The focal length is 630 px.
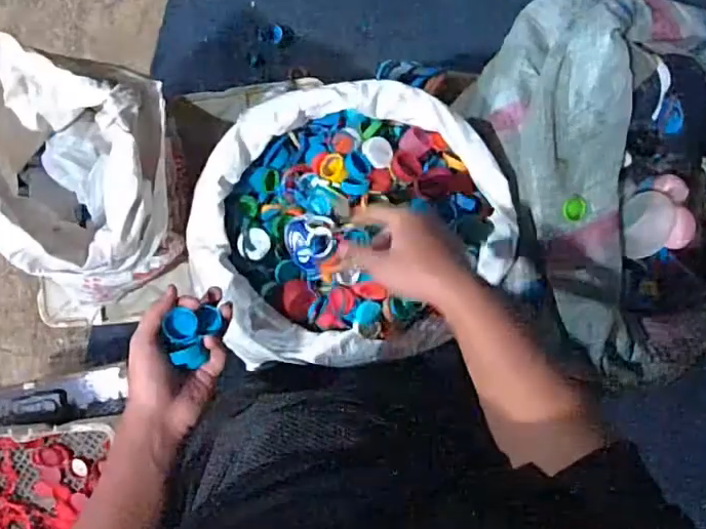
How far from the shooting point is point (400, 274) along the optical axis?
1.880 feet

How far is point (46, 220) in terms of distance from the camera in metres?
0.729

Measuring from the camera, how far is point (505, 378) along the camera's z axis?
50.5 centimetres

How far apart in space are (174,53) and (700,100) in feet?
3.755

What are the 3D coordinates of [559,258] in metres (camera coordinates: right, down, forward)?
(0.263, -0.001, 0.778)

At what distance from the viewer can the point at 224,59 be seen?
1411mm

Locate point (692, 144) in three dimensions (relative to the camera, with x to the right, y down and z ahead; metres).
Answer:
(0.523, -0.157, 0.851)

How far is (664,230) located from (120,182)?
2.320ft

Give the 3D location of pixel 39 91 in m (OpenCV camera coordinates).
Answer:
(-0.397, -0.208, 0.705)

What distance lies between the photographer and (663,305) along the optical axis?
0.809 m

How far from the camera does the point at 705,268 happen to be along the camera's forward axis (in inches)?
32.57

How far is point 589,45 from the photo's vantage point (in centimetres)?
73.9

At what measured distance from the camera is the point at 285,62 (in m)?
1.435

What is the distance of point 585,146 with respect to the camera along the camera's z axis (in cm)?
76.9
